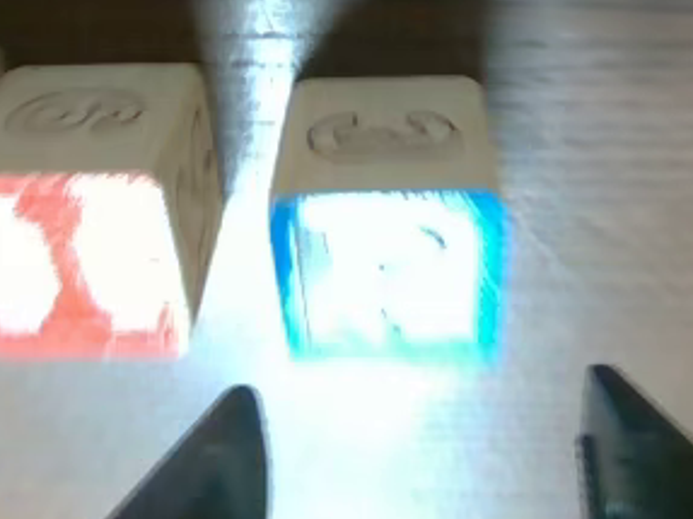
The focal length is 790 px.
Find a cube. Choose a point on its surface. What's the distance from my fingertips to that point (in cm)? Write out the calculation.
Where the fingertips would meet: at (401, 443), depth ≈ 9.5 cm
Cube: at (76, 187), depth ≈ 9.7 cm
Forward = object depth - fingertip depth = 9.7 - 9.5 = 0.2 cm
Right of the fingertips ≈ -4.0 cm
Down from the fingertips ≈ -3.1 cm
Straight-line distance = √(forward² + right² + down²) = √(0.2² + (-4.0)² + (-3.1)²) = 5.1 cm
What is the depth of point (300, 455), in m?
0.175
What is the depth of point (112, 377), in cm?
16.0
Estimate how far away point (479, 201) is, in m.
0.099
